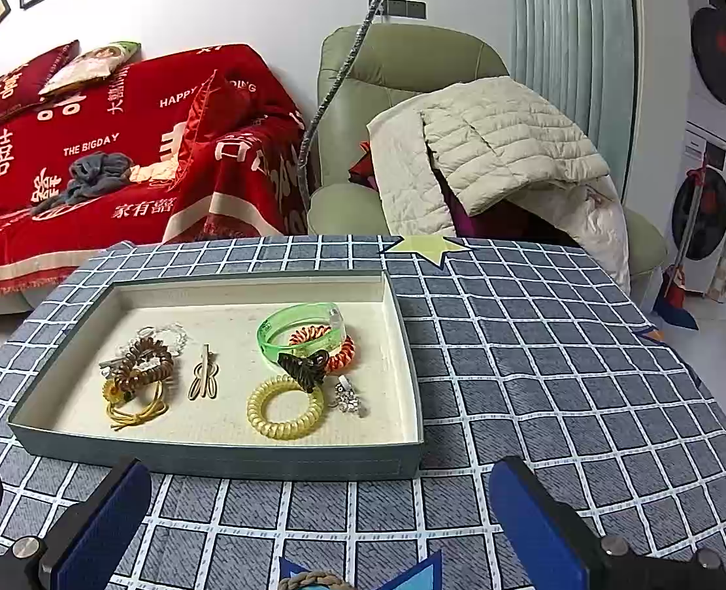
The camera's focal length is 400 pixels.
For this image, is the camera closer to the hairpin @ (204, 382) or not, when compared with the tray @ (225, 460)?
Answer:
No
How far is the hairpin @ (204, 382) from the tray @ (225, 460)?
Answer:
About 4 inches
camera distance: the spot at pixel (471, 19) less than the table @ (559, 371)?
Answer:
No
Distance of the spot at pixel (462, 466) from the lens?
Answer:
About 9 inches
From this vantage point, how far off is the spot at pixel (650, 443)?
Answer:
About 10 inches
Which of these is closer to the viewer: the spot at pixel (7, 240) or the spot at pixel (415, 553)?
Answer:
The spot at pixel (415, 553)
